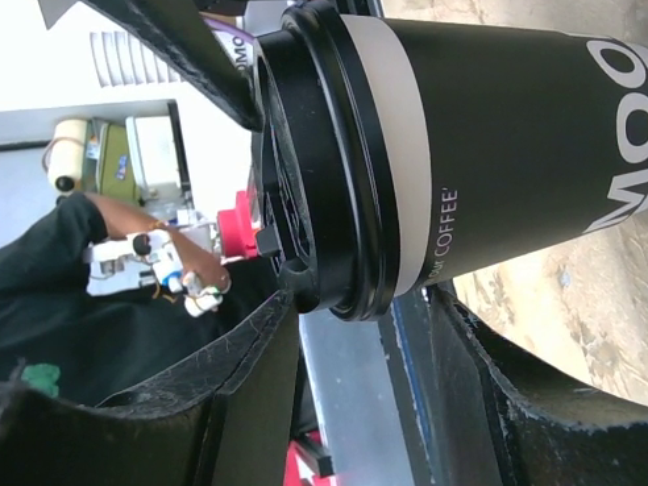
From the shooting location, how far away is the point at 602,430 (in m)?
0.042

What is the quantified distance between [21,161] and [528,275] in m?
2.825

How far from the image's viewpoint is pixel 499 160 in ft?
0.403

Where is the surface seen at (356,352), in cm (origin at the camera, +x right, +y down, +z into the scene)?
(3.6, 11.8, 56.3)

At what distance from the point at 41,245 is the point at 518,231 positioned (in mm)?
1210

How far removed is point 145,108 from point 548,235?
8.648 feet

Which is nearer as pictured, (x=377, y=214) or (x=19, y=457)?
(x=19, y=457)

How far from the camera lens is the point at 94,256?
116.2 cm

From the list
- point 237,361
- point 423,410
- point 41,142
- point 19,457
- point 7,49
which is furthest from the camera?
point 41,142

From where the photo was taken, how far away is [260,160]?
16.9 centimetres

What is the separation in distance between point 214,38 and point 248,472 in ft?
0.397

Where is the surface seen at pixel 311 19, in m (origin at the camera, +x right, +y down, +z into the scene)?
(-0.003, -0.053, 0.122)

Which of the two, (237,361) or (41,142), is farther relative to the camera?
(41,142)

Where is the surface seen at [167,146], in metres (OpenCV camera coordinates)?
(-0.733, -0.456, 2.521)

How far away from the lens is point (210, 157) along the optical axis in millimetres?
2509

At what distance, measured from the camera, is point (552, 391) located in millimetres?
73

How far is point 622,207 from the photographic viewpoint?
148 millimetres

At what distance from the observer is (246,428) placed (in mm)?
85

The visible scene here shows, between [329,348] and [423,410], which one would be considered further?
[329,348]

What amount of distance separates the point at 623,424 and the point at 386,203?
0.077 meters

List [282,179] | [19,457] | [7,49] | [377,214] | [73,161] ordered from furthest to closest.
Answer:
[73,161] > [7,49] > [282,179] > [377,214] > [19,457]

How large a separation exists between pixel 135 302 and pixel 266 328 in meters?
1.104

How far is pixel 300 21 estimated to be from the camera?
0.122m
